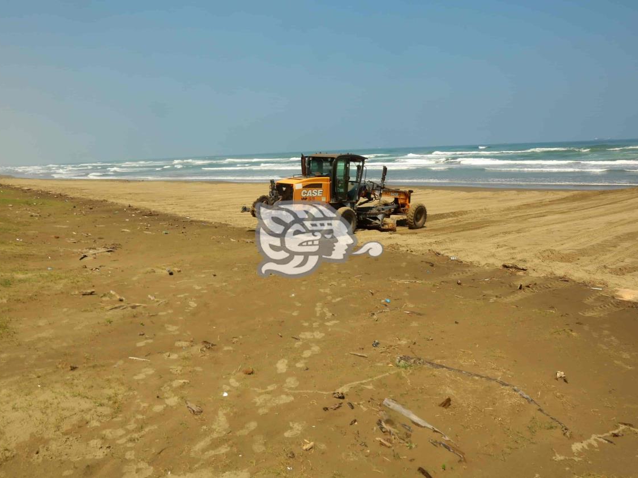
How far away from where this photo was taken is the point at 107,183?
118 ft

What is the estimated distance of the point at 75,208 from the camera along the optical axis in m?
16.6

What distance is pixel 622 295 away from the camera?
24.2 ft

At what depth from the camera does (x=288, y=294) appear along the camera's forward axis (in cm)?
734

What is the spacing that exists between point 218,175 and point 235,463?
47.1 m

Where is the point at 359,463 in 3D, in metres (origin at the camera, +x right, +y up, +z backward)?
(0.31, -1.73, -3.44)

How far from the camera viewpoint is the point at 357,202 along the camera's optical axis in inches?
529

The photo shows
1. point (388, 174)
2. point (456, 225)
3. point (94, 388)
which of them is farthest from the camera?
point (388, 174)

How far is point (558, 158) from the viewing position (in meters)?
51.3

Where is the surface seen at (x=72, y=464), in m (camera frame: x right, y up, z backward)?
(-1.81, -1.66, -3.29)

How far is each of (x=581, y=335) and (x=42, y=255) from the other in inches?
364

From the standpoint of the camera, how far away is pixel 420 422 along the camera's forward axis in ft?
12.9

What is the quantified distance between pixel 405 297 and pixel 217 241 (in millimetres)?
5739

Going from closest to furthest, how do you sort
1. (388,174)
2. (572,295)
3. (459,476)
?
1. (459,476)
2. (572,295)
3. (388,174)

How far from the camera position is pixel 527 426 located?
397 cm

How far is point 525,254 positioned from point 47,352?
9.20 meters

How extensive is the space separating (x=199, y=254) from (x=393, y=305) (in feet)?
15.7

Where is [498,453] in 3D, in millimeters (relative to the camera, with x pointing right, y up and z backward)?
(1449, -1737, -3607)

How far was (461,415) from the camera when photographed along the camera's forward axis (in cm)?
407

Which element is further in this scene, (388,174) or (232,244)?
(388,174)

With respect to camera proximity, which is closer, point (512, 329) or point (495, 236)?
point (512, 329)

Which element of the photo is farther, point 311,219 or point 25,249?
point 311,219

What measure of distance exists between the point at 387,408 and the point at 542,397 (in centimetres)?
158
